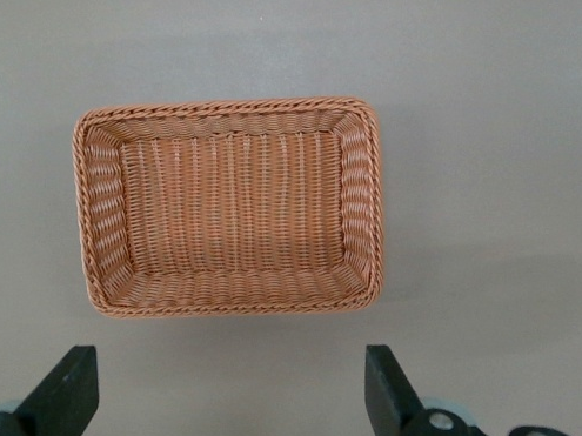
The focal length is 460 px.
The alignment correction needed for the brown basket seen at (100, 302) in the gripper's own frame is 17.7 cm to the left and 10.7 cm down.
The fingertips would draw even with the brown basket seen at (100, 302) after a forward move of 35.4 cm.
